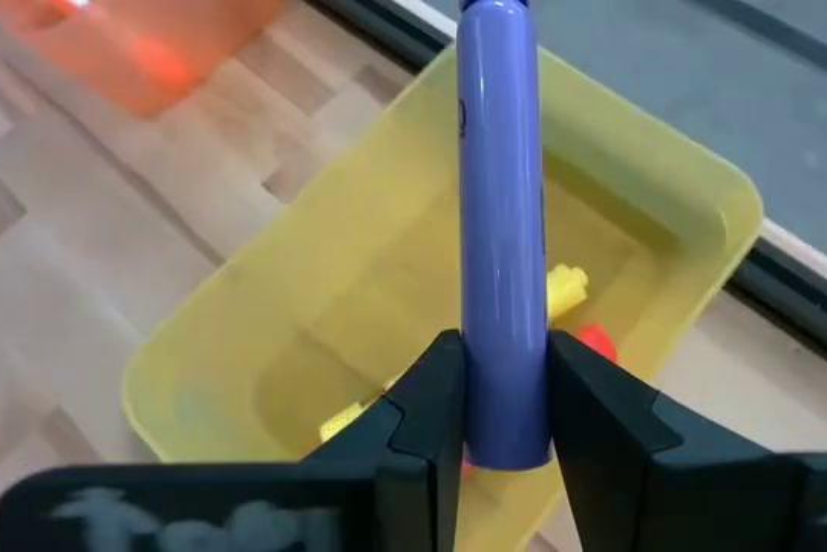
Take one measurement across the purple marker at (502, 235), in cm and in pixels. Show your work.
Actual size ≈ 1.6 cm
Edge pixels: (461, 236), (543, 235)
Size in pixels = √((543 − 461)² + (236 − 235)²) = 82 px
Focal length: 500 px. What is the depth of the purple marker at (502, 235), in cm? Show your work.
Depth = focal length × actual size ÷ size in pixels = 500 × 1.6 ÷ 82 = 9.8 cm
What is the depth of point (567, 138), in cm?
21.0
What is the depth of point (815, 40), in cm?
112.2
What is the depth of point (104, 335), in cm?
22.6
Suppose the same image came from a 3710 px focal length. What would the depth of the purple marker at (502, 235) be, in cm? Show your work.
Depth = focal length × actual size ÷ size in pixels = 3710 × 1.6 ÷ 82 = 72.4 cm
